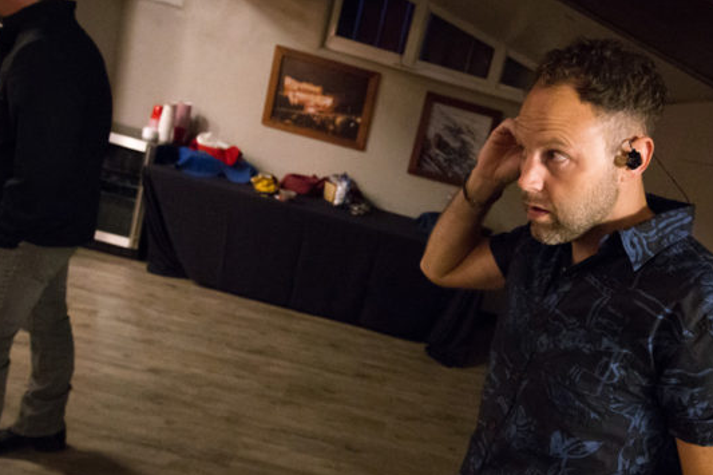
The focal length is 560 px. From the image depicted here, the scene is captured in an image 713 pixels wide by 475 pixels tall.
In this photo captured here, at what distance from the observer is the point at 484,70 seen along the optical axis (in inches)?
196

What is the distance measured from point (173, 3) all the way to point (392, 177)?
7.85 ft

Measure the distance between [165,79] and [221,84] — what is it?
49cm

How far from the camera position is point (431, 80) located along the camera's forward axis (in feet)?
16.6

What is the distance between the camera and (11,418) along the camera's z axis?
101 inches

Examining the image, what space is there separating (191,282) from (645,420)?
4.20 meters

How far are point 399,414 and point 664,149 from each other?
81.5 inches

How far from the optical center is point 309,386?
336 cm

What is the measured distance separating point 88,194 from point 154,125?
307 centimetres

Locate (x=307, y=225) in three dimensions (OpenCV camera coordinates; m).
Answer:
(-0.37, -0.09, 4.41)

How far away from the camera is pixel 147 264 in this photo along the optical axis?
4816mm

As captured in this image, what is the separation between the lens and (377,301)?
4356 millimetres

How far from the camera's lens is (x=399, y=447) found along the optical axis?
288cm

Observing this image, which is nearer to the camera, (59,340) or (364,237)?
(59,340)

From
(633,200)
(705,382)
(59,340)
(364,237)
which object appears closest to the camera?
(705,382)

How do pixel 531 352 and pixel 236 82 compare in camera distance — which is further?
pixel 236 82

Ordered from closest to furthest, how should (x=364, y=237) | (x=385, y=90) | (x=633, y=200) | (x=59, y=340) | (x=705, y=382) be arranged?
(x=705, y=382) < (x=633, y=200) < (x=59, y=340) < (x=364, y=237) < (x=385, y=90)

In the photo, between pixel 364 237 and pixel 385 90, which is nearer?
pixel 364 237

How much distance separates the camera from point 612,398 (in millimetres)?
845

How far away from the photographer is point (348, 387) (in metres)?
3.44

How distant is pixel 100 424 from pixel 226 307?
1744mm

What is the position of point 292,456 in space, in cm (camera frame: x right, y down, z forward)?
(-30, 104, 264)

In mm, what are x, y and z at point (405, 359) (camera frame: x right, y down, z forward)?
(366, 889, 4036)
